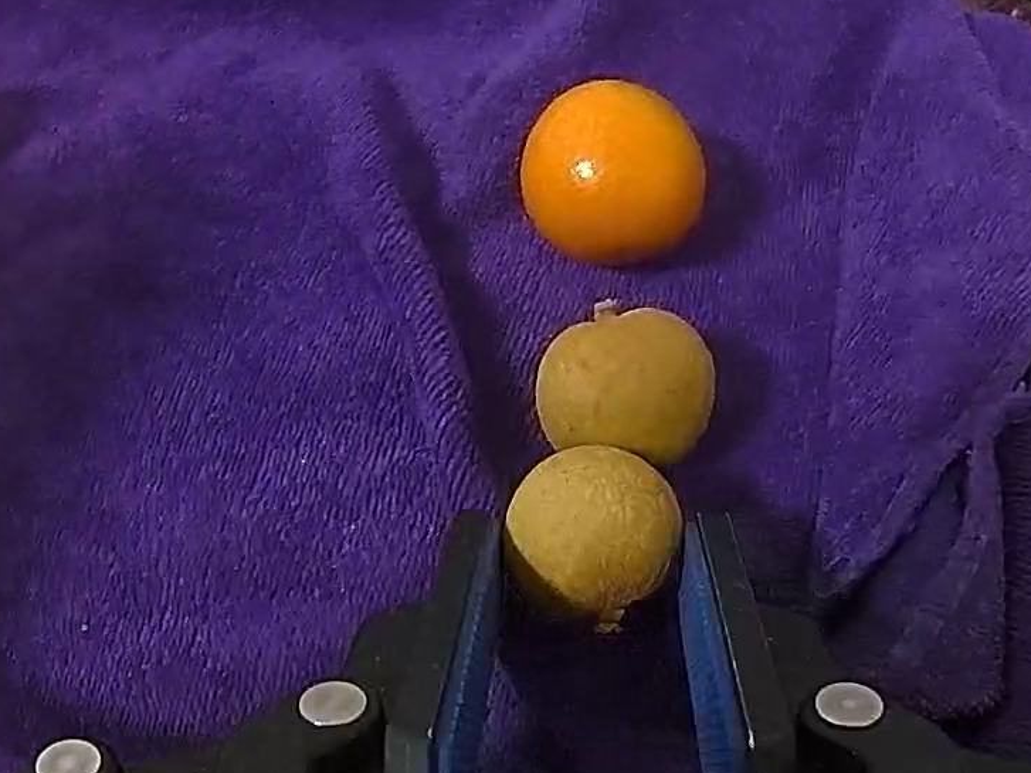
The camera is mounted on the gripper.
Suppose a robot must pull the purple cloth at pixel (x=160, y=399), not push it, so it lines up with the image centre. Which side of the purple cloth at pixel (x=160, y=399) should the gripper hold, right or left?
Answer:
Right
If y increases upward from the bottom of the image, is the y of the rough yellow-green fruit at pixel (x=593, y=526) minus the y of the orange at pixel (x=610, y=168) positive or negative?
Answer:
Negative
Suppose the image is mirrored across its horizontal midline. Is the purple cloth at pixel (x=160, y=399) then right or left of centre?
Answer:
Left
